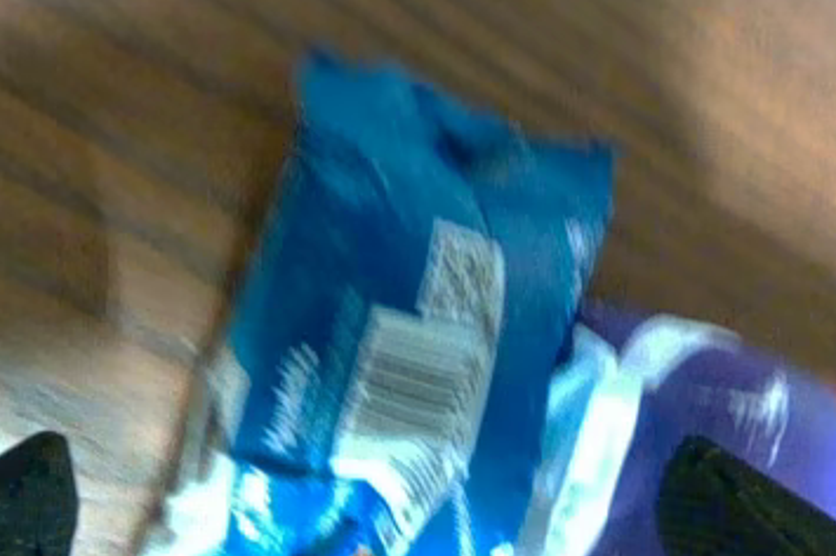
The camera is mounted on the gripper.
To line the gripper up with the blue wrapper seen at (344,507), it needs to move 0.2 cm to the left.
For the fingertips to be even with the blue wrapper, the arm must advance 0.6 cm.
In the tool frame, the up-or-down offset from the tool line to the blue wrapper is 1.2 cm down.
